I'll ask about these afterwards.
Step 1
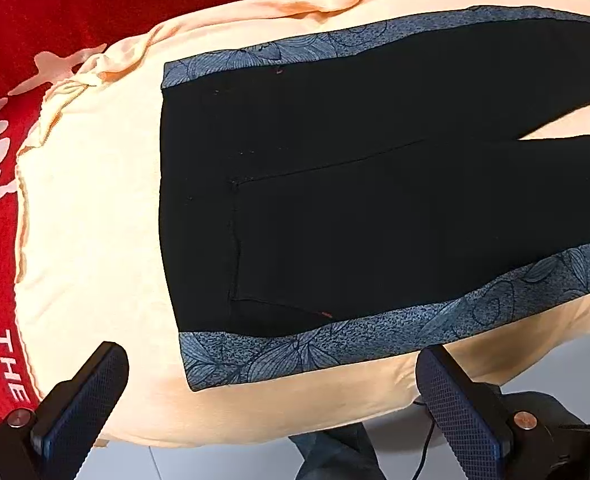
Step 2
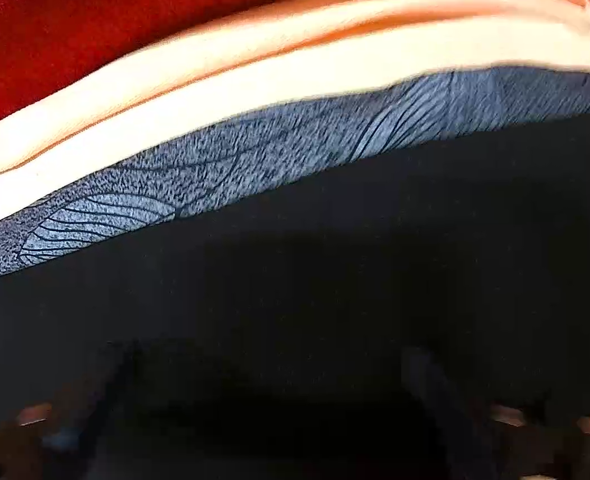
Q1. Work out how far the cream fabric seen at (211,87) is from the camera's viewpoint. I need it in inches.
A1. I'd say 5.4 inches.

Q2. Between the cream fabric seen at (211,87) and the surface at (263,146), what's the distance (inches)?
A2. Around 1.4 inches, point to point.

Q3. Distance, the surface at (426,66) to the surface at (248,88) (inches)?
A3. My estimate is 3.3 inches.

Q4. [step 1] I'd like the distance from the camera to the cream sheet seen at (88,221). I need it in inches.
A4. The cream sheet seen at (88,221) sits about 12.8 inches away.

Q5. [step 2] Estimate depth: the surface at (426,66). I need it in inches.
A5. About 5.5 inches.

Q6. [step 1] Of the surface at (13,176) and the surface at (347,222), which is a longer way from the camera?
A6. Looks like the surface at (13,176).

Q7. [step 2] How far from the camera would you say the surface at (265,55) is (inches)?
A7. About 5.5 inches.

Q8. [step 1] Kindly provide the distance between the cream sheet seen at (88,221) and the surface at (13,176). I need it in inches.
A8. About 7.3 inches, straight-line.

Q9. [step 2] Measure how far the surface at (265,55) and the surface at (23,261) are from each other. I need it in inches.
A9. About 6.3 inches, straight-line.

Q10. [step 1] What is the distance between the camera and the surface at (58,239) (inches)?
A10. Maybe 12.7 inches.

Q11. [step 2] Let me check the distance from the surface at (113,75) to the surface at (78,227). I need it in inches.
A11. Close to 2.9 inches.

